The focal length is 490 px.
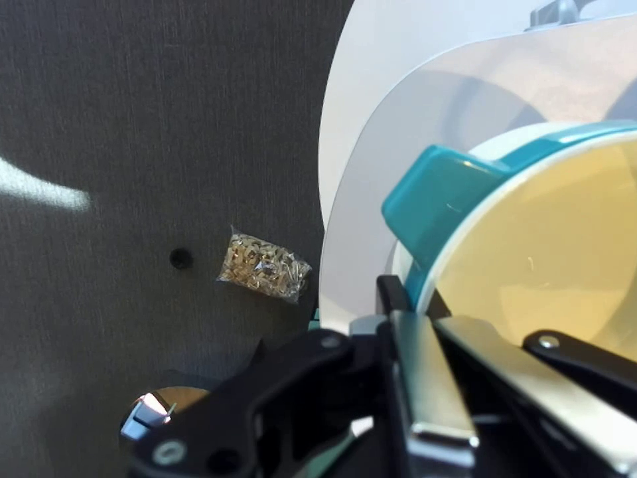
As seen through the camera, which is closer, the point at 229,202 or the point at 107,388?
the point at 229,202

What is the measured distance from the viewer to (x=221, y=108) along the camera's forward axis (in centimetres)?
141.9

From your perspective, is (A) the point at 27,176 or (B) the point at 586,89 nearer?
(B) the point at 586,89

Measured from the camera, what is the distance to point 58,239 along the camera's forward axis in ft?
5.269

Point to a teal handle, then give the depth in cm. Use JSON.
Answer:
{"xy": [442, 193], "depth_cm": 14.1}

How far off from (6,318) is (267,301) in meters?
0.948

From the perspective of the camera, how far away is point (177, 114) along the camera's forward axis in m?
1.440

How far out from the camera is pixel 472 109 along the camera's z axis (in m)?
0.225

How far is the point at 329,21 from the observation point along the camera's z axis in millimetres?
1318

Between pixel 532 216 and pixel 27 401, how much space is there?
2102 millimetres

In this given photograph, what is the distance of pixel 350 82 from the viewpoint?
25.65 inches

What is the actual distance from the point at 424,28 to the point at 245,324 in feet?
3.918

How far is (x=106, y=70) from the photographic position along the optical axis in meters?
1.428

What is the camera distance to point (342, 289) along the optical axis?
0.263 metres

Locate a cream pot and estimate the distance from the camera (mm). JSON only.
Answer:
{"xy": [561, 226], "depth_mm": 181}

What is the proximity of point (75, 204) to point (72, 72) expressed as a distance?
406 millimetres

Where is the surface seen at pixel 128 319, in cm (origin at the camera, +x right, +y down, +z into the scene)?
(-64.9, 27.6, 166.1)

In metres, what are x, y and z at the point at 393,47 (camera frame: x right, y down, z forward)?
(0.097, -0.248, 0.631)
